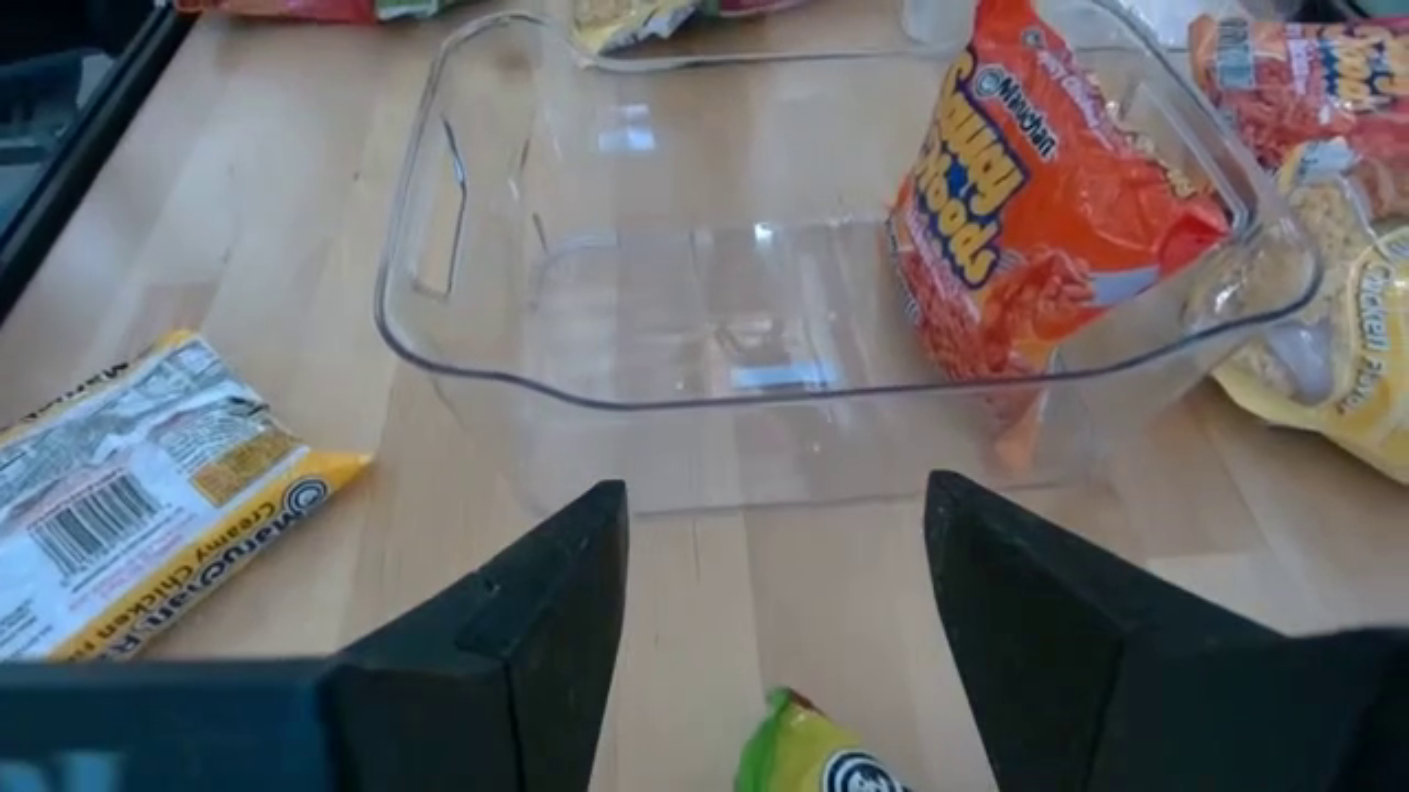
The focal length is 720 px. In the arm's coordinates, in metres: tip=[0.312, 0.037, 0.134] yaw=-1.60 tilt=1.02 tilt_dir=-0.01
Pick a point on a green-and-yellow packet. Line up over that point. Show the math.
Green-and-yellow packet: at (817, 753)
Where the gripper would land: (760, 718)
Offset right in the picture ≈ 0.013 m
Offset up in the picture ≈ -0.018 m
Picture right, in the arm's axes = (cos(yaw), sin(yaw)) = (cos(-1.60), sin(-1.60)) = (-0.029, -1.000)
Picture up, in the arm's axes = (-sin(yaw), cos(yaw)) = (1.000, -0.029)
Move = offset right × picture right + offset up × picture up = 0.013 × (-0.029, -1.000) + (-0.018) × (1.000, -0.029) = (-0.018, -0.012) m
Target = tip + move = (0.312, 0.037) + (-0.018, -0.012) = (0.294, 0.025) m
Length of the move = √((-0.018)² + (-0.012)²) = 0.022 m
Lined up already (within 0.02 m)? 0.022 ≥ 0.02, so no
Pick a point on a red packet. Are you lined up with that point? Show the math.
Red packet: at (1035, 196)
Where the gripper would land: (760, 718)
Offset right in the picture ≈ 0.097 m
Offset up in the picture ≈ 0.142 m
Picture right, in the arm's axes = (cos(yaw), sin(yaw)) = (cos(-1.60), sin(-1.60)) = (-0.029, -1.000)
Picture up, in the arm's axes = (-sin(yaw), cos(yaw)) = (1.000, -0.029)
Move = offset right × picture right + offset up × picture up = 0.097 × (-0.029, -1.000) + 0.142 × (1.000, -0.029) = (0.139, -0.101) m
Target = tip + move = (0.312, 0.037) + (0.139, -0.101) = (0.451, -0.064) m
Length of the move = √(0.139² + (-0.101)²) = 0.172 m
Lined up (within 0.02 m)? 0.172 ≥ 0.02, so no
